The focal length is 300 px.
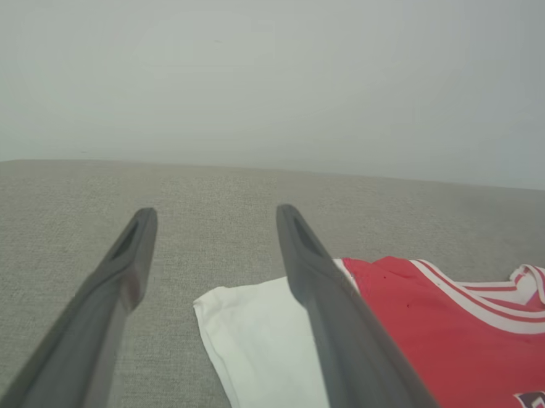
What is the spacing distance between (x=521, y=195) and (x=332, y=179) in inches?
12.43

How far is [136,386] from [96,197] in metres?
0.226

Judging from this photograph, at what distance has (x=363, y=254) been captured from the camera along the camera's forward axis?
1.033ft

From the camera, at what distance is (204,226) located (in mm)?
311

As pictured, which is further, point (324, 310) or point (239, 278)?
point (239, 278)

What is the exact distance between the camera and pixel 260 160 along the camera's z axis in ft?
2.036

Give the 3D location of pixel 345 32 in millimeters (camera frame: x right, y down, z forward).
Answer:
(122, -288, 515)

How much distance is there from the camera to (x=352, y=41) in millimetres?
524

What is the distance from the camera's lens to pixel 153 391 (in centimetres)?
18.1

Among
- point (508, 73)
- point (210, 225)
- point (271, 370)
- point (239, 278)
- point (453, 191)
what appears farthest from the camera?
point (508, 73)

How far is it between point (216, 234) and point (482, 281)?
257mm

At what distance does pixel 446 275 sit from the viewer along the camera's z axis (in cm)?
31.1

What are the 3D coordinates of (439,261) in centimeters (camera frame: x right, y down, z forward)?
(16.5, 5.7, 32.6)

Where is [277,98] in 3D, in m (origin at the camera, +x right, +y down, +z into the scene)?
(0.008, -0.195, 0.556)

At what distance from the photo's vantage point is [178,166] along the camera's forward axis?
0.429 metres

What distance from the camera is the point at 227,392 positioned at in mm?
189

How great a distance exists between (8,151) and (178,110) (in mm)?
360

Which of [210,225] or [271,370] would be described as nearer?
[271,370]

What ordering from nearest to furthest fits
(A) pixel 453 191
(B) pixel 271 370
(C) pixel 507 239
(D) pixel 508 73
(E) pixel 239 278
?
1. (B) pixel 271 370
2. (E) pixel 239 278
3. (C) pixel 507 239
4. (A) pixel 453 191
5. (D) pixel 508 73

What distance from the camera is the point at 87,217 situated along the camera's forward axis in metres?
0.295

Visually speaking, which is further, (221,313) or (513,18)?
(513,18)

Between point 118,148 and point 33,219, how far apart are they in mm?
317

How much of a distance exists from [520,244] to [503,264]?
63mm
